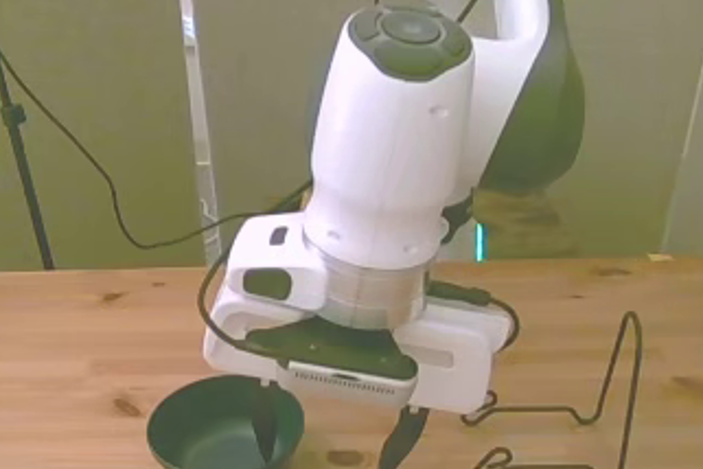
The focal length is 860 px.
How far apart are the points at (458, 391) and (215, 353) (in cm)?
16.8
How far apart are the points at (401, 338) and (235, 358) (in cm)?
11.6
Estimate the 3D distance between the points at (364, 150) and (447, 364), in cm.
17.4
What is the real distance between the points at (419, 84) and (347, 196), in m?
0.075
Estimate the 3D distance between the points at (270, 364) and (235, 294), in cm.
6.5
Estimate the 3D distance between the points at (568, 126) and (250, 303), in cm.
22.8
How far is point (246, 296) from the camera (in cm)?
55.4
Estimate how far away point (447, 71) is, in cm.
45.2
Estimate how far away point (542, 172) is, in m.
0.549
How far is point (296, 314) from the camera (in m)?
0.562
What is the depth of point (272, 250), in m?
0.540
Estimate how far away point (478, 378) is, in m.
0.577
